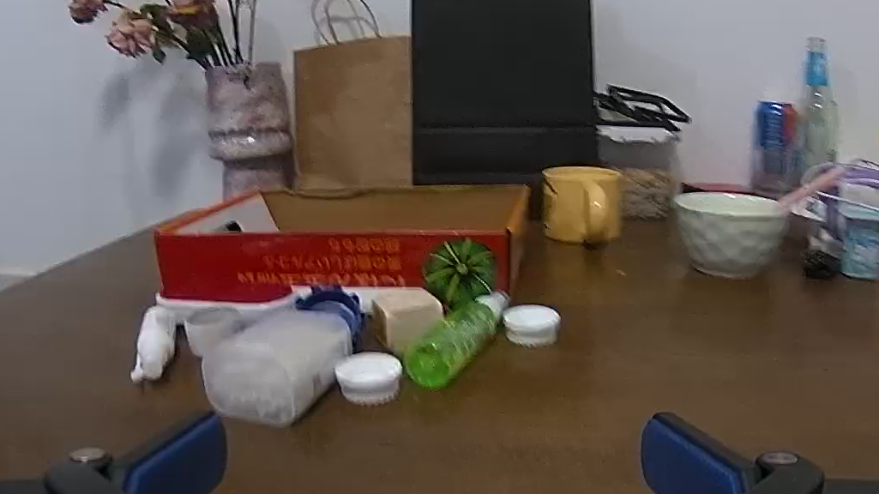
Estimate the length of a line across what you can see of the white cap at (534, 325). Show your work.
Actual size ≈ 4.1 cm
Edge pixels: (503, 325), (559, 325)
Size in pixels = 559 − 503 = 56 px
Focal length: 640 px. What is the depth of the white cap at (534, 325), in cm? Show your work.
Distance from the camera = focal length × actual size / size in pixels = 640 × 4.1 / 56 = 46.9 cm
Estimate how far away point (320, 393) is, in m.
0.380
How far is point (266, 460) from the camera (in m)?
0.326
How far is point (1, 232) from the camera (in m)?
1.279
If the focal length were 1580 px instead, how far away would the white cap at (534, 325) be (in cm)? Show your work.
Distance from the camera = focal length × actual size / size in pixels = 1580 × 4.1 / 56 = 115.7 cm
